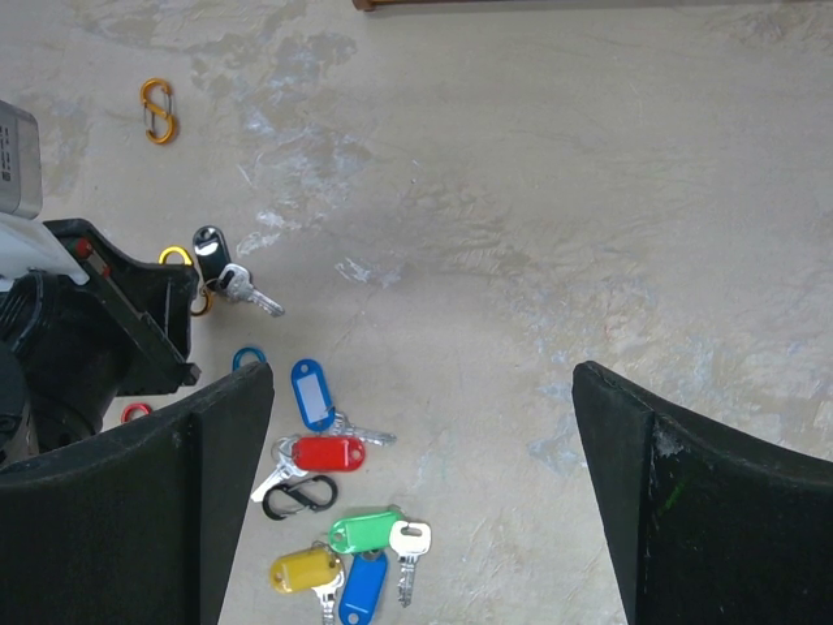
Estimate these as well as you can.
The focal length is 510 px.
Lateral offset, tool tip to the green key at (354, 534)? Give it in m.
0.043 metres left

Work out how far left or right the blue-tagged key at (310, 389) is from the claw. Give it in m.
0.074 metres left

Relative to the hand, does the orange carabiner at (165, 113) fall on the left or right?
Left

